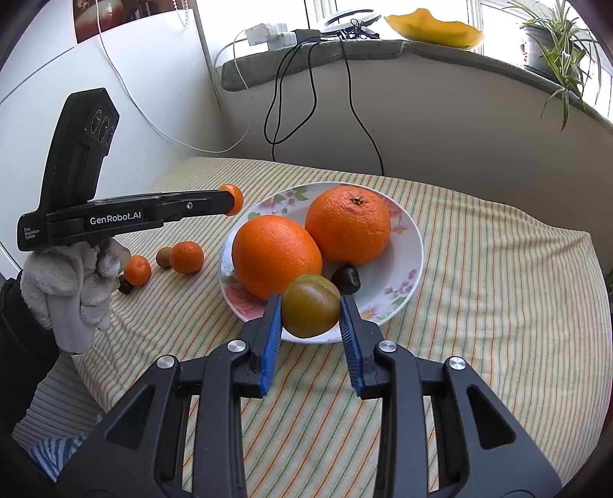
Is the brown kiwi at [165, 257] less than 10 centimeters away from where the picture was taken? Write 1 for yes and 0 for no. 0
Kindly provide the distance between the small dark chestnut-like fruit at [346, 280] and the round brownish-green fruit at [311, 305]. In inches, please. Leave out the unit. 3.1
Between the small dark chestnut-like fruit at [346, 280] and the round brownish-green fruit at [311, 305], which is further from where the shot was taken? small dark chestnut-like fruit
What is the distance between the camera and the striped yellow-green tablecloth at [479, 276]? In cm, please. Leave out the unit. 17.9
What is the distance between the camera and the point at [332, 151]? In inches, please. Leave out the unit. 18.4
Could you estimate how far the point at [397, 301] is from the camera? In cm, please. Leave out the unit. 15.1
